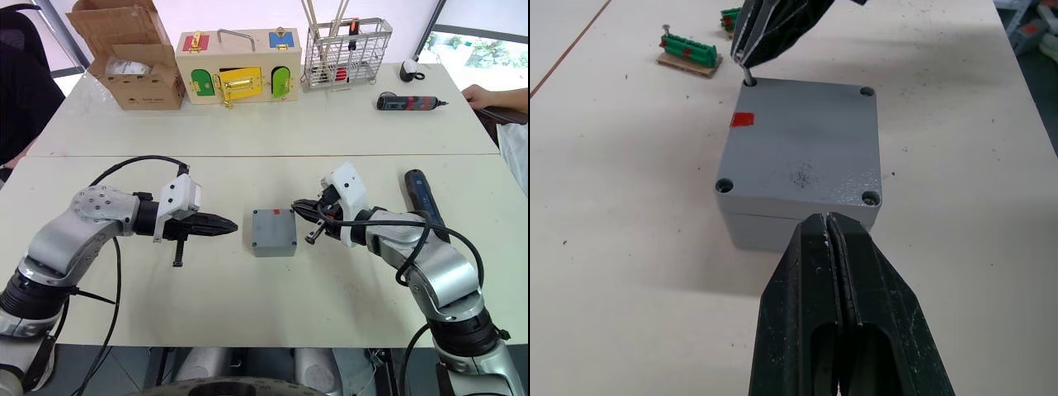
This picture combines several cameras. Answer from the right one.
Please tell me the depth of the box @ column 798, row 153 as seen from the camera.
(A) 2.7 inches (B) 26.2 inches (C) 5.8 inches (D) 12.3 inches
C
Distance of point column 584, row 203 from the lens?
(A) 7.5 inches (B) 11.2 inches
A
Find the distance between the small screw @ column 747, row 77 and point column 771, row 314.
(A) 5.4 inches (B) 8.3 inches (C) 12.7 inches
A
